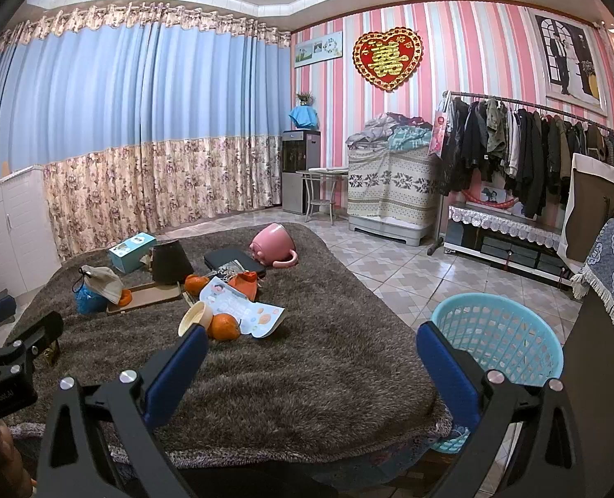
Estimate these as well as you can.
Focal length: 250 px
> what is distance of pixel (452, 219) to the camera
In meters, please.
1.79
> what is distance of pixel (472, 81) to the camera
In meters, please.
1.55
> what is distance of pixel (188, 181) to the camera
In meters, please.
2.42
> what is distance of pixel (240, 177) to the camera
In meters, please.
2.84
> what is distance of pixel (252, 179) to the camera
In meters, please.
2.95
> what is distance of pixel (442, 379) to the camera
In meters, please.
0.08
